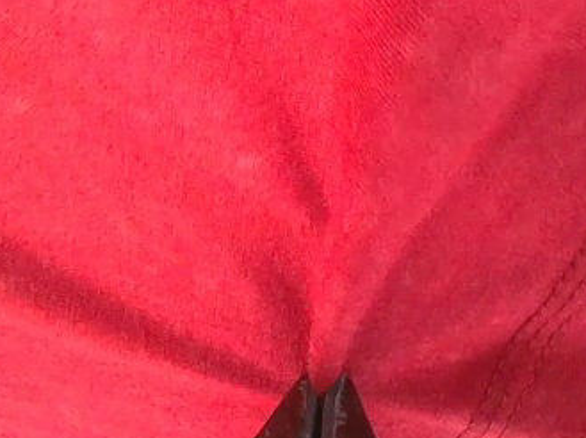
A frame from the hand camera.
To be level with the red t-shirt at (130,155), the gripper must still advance 2.0cm.
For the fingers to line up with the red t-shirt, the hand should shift 3.4cm to the left.
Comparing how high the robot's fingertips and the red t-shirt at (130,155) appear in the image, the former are lower.
